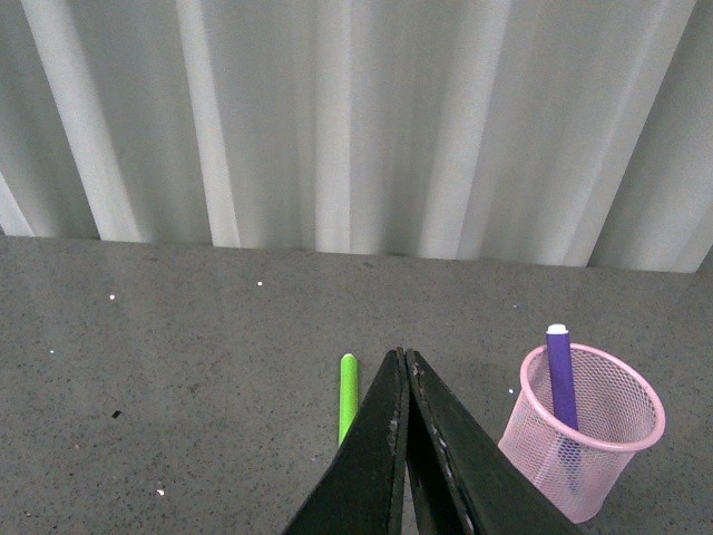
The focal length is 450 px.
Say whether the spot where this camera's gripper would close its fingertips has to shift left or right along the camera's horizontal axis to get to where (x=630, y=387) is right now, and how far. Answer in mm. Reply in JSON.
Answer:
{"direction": "right", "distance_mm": 184}

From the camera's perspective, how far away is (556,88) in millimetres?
531

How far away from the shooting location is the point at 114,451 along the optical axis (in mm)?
348

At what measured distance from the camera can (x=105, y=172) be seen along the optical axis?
1.805ft

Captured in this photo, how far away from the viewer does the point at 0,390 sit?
1.292 ft

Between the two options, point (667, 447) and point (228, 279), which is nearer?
point (667, 447)

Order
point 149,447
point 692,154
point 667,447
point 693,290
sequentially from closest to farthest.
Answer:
1. point 149,447
2. point 667,447
3. point 692,154
4. point 693,290

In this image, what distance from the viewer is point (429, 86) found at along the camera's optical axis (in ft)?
1.753

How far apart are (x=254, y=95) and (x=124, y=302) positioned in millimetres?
284

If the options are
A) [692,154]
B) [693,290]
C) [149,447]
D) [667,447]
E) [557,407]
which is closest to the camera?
[557,407]

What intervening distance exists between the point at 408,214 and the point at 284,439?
1.217 ft

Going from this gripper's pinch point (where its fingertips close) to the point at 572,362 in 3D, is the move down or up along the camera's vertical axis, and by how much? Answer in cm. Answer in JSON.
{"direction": "down", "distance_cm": 4.6}

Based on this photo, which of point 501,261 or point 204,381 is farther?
point 501,261

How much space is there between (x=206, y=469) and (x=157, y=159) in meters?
0.422

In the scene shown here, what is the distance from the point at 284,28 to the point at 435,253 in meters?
0.339

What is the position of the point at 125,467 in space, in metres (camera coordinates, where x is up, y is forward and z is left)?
(-0.148, 0.337, 0.177)

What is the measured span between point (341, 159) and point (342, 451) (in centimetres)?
49.6

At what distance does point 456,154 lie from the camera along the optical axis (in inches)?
21.11

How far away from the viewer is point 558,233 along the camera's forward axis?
1.990 feet

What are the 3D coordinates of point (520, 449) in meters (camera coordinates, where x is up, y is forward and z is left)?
(-0.125, 0.314, -0.116)

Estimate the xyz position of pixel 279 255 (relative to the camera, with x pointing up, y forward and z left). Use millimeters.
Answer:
(25, 610, 106)

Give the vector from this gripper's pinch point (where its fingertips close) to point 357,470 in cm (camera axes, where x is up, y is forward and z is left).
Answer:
(-0.7, -3.8, 0.9)

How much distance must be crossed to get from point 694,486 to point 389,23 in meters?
0.507

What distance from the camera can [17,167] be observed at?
56.3 centimetres

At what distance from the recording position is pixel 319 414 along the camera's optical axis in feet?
1.275

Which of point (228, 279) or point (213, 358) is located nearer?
point (213, 358)

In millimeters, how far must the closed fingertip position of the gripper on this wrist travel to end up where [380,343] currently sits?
372
